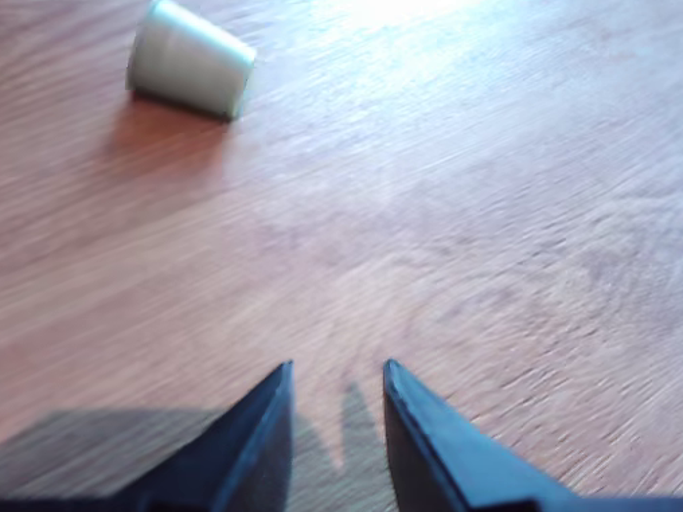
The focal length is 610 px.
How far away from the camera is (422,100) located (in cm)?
25.8

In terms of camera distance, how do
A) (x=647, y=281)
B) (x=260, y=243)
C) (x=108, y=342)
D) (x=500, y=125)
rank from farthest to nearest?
(x=500, y=125) > (x=647, y=281) > (x=260, y=243) > (x=108, y=342)

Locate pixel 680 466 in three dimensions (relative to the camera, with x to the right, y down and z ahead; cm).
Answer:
(9.7, 6.0, 18.2)

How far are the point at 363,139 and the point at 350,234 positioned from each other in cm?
4.9

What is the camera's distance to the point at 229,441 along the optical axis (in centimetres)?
9.5

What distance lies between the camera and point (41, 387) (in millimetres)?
147

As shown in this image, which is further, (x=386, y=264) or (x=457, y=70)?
(x=457, y=70)

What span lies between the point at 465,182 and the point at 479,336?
68 millimetres

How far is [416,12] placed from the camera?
300 mm

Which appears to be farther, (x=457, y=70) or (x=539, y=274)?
(x=457, y=70)

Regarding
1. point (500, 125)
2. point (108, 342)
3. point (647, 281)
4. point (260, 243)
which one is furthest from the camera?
point (500, 125)

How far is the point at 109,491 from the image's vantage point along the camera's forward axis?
138 mm

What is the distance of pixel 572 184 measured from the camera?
0.248 metres

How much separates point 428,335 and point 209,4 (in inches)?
6.84

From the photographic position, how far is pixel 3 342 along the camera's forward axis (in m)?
0.151

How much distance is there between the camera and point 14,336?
152 millimetres

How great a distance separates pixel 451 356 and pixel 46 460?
0.366 ft

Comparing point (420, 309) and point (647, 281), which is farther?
point (647, 281)

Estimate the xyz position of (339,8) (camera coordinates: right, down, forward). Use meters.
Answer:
(-0.001, -0.116, 0.285)

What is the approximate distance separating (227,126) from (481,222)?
0.098 meters

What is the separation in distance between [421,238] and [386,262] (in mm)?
18

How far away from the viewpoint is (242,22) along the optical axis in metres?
0.259

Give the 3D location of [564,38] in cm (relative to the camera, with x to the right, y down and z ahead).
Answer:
(11.4, -11.2, 32.1)
